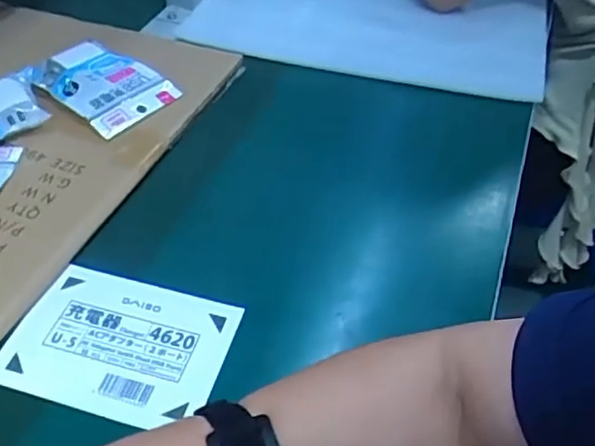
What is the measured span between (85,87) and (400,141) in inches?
12.73

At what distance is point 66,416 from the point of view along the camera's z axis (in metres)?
0.407

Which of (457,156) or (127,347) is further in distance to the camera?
(457,156)

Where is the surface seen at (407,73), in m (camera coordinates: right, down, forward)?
(0.118, -0.160, 0.683)

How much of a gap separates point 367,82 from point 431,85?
0.067 meters

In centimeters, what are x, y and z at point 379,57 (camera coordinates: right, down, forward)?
(9.0, -18.2, 70.1)

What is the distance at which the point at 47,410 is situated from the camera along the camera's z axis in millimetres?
408

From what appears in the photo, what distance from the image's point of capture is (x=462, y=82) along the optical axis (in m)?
0.684

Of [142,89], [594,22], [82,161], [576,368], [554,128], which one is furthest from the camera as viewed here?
[554,128]

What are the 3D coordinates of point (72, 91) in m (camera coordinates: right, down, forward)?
(-0.217, -0.127, 0.608)

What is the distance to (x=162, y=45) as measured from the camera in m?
0.693

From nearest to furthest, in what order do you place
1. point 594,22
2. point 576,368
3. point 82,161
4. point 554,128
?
point 576,368 → point 82,161 → point 594,22 → point 554,128

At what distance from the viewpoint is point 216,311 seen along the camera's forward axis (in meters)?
0.465

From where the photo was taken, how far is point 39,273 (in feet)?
1.571

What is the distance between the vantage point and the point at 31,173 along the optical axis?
54.7 cm

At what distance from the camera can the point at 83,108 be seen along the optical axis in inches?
23.52

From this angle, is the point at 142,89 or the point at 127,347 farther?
the point at 142,89

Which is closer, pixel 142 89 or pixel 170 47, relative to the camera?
pixel 142 89

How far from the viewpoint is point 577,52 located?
82.0 cm

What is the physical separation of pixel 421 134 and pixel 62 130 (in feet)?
1.177

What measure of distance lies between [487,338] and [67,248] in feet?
1.056

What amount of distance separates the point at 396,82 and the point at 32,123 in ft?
1.202

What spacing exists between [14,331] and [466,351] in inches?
12.03
